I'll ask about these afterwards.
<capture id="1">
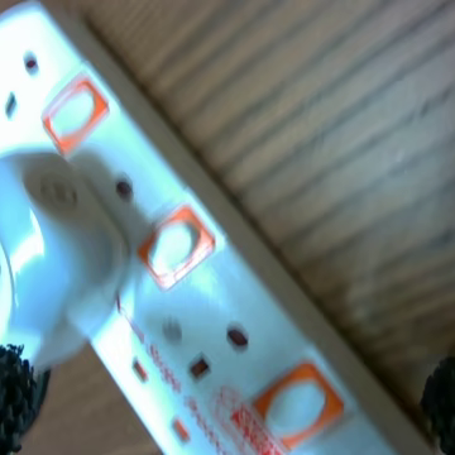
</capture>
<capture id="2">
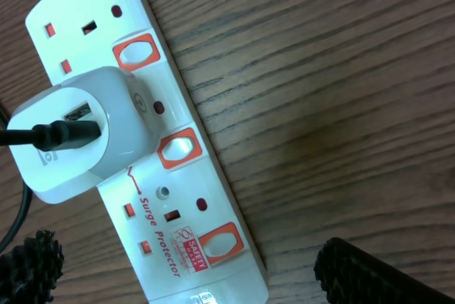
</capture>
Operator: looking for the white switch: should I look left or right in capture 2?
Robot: left
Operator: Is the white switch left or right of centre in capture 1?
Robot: right
